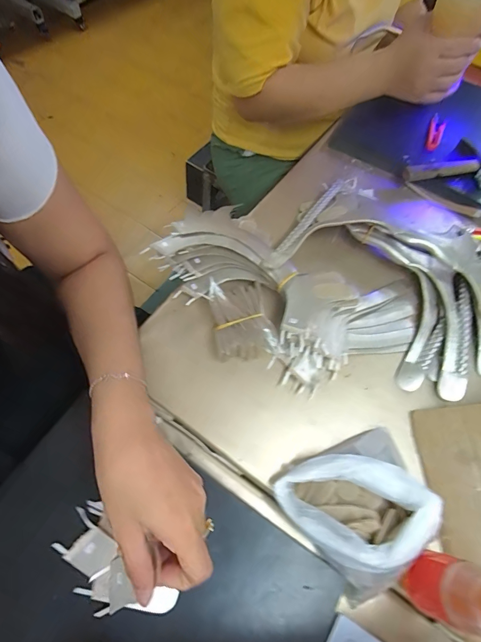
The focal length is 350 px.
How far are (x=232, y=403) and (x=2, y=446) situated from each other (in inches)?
9.87

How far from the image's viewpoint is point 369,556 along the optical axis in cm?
28.9

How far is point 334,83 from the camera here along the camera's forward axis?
0.518m

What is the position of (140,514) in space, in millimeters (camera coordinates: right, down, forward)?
(-69, 133, 242)

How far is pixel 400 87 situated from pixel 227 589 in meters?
0.636

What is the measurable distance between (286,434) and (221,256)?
22.2cm

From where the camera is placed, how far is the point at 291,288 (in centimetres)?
41.2

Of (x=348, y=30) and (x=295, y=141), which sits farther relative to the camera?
(x=295, y=141)

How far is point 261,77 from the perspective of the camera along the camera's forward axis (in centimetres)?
52.6

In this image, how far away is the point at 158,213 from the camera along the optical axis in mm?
1412

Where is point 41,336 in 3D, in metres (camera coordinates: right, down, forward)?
(-0.186, 0.014, 0.330)

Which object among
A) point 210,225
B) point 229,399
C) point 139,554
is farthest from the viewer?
point 210,225

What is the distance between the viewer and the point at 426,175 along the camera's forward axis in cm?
53.4

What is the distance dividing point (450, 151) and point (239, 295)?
1.463 ft

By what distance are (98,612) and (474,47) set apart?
0.707 m

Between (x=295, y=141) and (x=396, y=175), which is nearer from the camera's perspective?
(x=396, y=175)

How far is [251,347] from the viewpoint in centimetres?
38.5

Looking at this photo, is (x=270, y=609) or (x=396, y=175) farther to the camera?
(x=396, y=175)

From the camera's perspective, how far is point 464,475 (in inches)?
14.01

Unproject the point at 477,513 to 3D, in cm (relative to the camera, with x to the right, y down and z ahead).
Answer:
(23.0, 18.7, 34.2)

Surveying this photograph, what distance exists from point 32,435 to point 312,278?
36.4cm

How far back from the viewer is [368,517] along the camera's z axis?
320mm

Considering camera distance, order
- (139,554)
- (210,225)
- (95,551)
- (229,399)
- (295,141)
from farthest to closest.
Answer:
(295,141)
(210,225)
(229,399)
(95,551)
(139,554)
